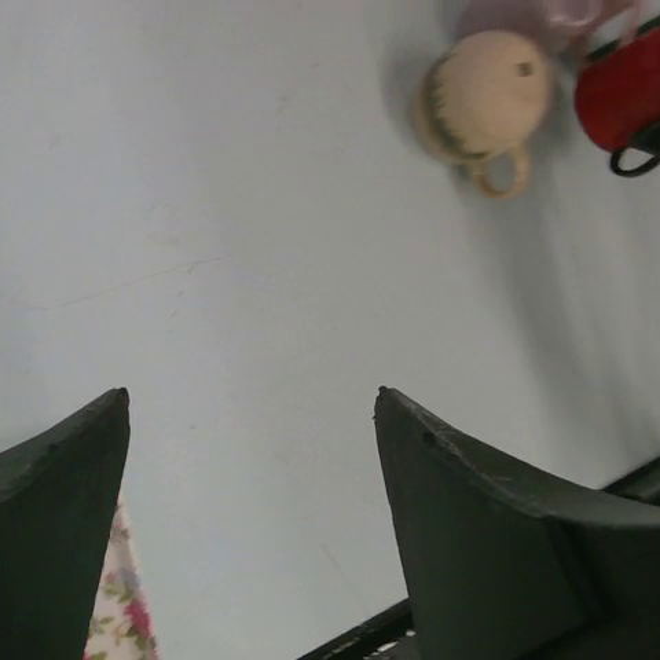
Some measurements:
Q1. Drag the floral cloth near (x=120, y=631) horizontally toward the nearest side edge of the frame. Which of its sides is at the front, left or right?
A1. left

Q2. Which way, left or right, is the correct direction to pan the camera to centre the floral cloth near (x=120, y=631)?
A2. left

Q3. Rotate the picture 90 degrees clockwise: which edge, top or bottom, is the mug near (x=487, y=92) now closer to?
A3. bottom

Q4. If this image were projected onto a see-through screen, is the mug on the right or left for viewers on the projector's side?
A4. right

